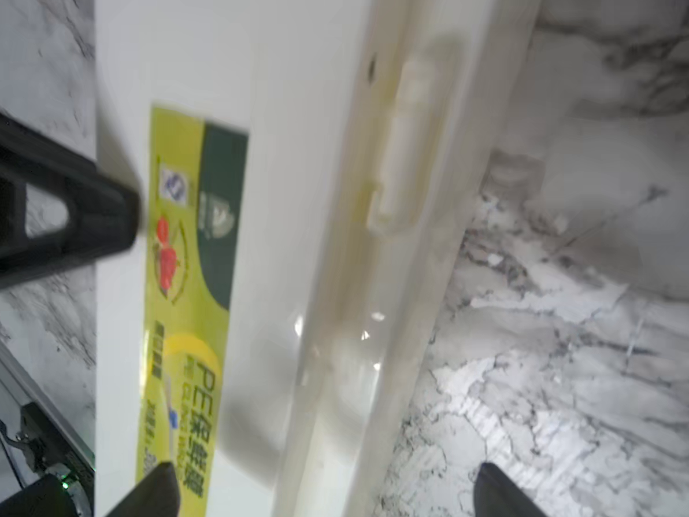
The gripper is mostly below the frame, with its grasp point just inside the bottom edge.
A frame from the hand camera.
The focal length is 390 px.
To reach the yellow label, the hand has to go left.
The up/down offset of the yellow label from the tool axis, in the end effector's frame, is 7.0 cm up.
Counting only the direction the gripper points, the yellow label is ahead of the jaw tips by 3.1 cm.
